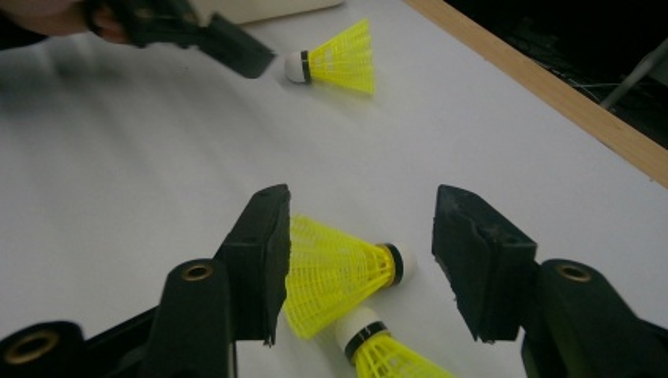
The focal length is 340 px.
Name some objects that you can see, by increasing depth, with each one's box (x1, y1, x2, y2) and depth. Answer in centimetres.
- yellow shuttlecock: [336, 307, 454, 378]; 17.2 cm
- yellow shuttlecock: [284, 216, 416, 339]; 19.7 cm
- yellow shuttlecock: [285, 19, 375, 94]; 30.4 cm

